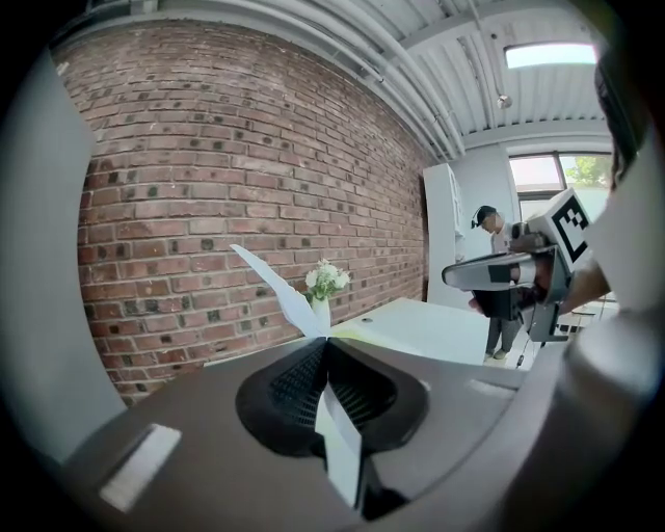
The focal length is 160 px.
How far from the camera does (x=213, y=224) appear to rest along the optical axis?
42.1cm

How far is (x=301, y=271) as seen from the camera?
0.627 m

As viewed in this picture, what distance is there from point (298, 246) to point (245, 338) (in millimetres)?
399

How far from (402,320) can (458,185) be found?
195.7 centimetres

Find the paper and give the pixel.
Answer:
[278, 294]

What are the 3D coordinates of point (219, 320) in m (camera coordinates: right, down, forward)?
(-0.369, 0.188, 0.441)

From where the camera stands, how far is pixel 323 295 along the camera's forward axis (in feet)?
1.773

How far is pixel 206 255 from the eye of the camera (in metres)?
0.413

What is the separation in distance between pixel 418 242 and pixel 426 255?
0.273 metres

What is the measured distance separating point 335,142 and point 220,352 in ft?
3.480

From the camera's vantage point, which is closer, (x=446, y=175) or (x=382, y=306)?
(x=382, y=306)

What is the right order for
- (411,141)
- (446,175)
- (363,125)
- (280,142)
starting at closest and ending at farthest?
(280,142)
(363,125)
(446,175)
(411,141)

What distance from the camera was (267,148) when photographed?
502 mm

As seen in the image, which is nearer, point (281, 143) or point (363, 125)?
point (281, 143)

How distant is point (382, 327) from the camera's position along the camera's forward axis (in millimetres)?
691

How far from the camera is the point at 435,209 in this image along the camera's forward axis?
1268 mm

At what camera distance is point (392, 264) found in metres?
1.055

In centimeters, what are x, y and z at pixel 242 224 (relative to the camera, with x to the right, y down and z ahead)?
(-29.7, -13.2, 47.9)
